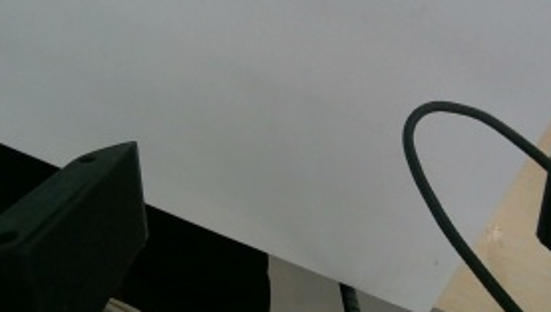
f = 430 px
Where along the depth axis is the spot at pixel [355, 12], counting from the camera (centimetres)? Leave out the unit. 27.2
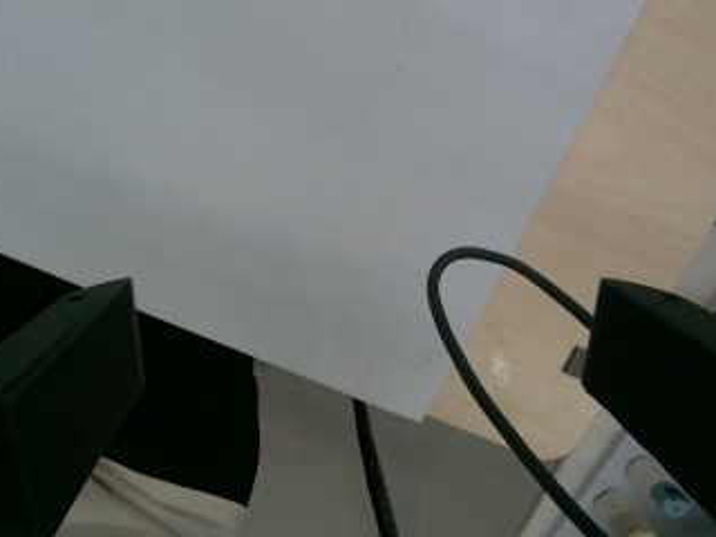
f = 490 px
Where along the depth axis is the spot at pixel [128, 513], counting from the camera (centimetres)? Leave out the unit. 44.8
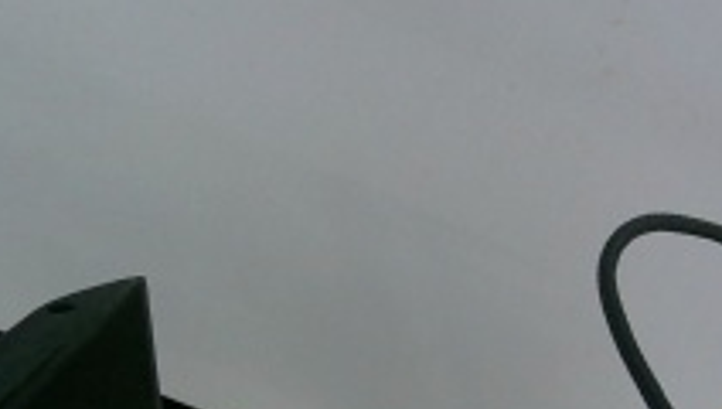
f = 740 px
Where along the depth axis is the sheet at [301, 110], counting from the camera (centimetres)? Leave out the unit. 30.8
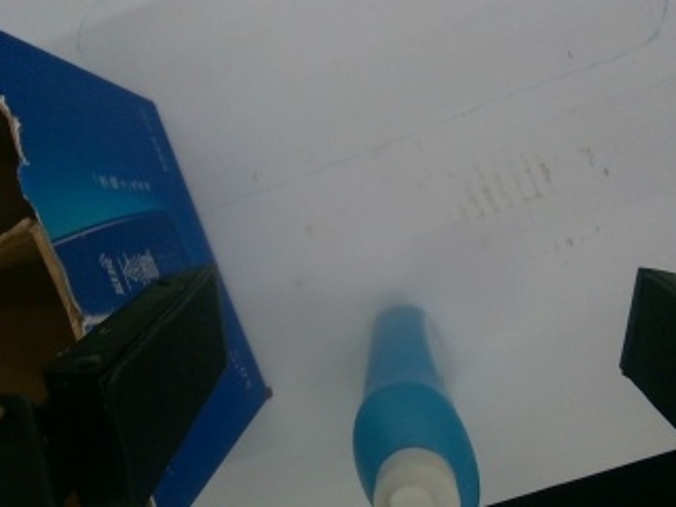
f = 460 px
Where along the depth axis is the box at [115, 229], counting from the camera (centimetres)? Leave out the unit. 24.5
